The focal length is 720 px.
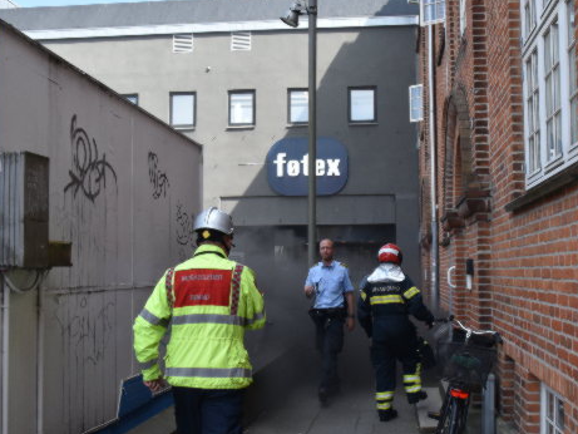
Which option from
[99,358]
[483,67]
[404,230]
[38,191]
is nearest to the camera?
[38,191]

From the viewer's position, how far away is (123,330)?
562 centimetres

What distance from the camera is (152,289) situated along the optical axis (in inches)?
248

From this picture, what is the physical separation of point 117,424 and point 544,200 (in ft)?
11.5

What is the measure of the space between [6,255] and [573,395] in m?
3.04

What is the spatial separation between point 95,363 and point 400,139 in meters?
15.0

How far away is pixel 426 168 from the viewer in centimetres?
1503

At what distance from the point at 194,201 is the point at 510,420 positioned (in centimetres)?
390

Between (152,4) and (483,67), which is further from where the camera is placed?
(152,4)

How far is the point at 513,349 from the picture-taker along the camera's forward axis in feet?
17.4

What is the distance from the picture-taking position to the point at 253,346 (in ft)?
37.0

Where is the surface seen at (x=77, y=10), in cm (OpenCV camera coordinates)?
(-614, -601, 2180)

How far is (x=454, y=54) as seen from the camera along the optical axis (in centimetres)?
914

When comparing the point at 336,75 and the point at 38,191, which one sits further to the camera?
the point at 336,75

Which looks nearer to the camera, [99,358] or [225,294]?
[225,294]

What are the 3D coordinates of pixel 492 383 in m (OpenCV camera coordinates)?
(1.70, 1.40, 5.92)

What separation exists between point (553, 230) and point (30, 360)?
9.99 ft

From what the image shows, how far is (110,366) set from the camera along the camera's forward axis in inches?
211

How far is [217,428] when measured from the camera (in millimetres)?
4246

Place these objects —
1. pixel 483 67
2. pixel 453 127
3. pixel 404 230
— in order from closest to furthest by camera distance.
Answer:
pixel 483 67, pixel 453 127, pixel 404 230

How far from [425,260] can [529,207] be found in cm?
1119

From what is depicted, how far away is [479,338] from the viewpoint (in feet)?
18.7

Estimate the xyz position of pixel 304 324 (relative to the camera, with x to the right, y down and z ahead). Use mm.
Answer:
(281, 1970, 13240)
